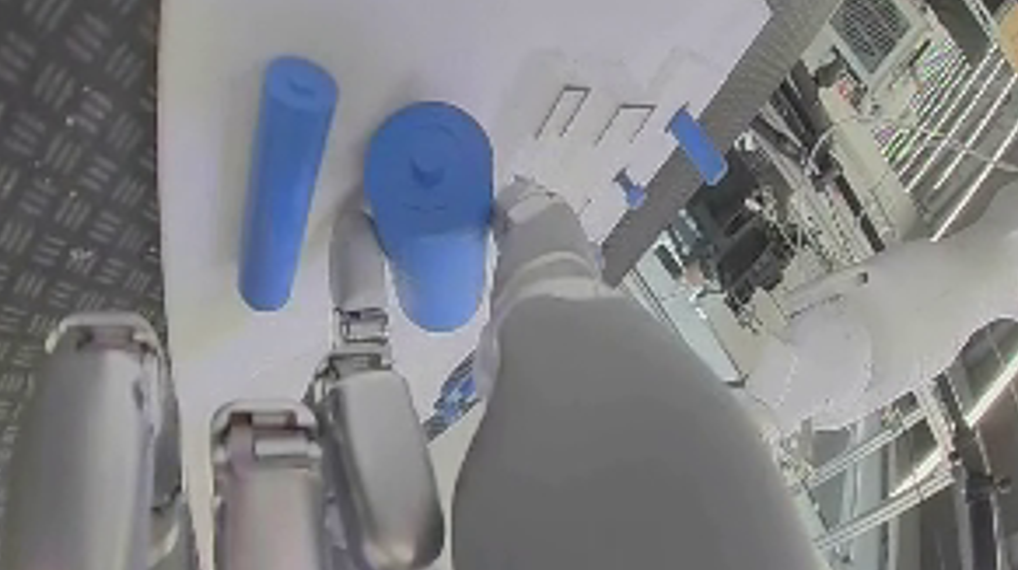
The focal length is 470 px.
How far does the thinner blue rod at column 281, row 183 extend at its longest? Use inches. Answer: 1.9
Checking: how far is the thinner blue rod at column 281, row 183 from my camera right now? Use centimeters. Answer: 8.7
